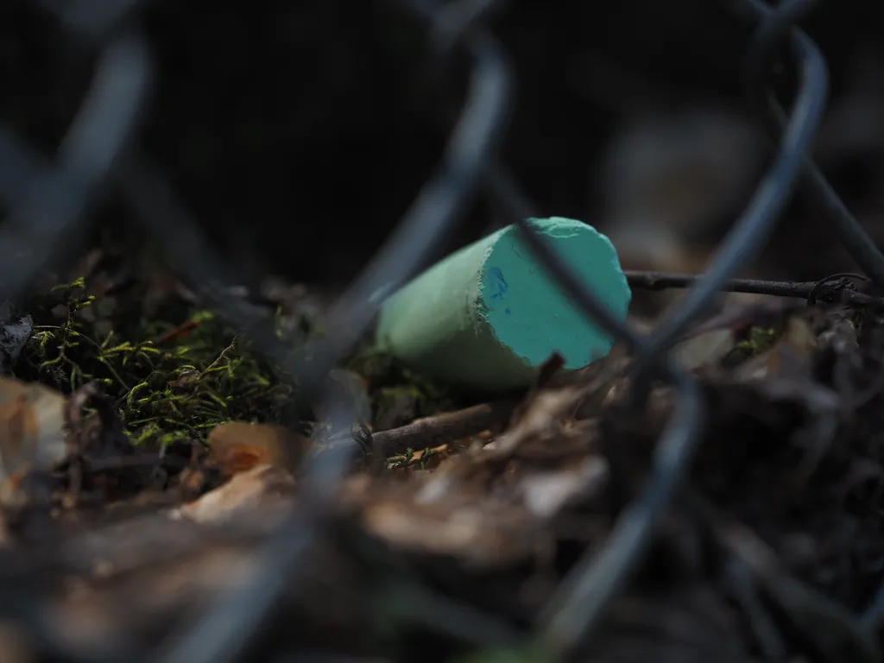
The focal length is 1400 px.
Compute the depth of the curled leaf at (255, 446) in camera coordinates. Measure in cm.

20.9 cm.

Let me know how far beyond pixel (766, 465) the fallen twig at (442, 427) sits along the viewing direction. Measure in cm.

6.0 cm.

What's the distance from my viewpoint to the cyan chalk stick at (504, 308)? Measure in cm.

24.8 cm.

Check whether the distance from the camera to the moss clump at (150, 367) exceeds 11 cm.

Yep.

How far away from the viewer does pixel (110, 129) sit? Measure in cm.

16.5 cm.

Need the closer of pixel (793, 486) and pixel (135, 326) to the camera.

Pixel (793, 486).

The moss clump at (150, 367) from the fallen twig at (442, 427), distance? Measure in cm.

5.3 cm.

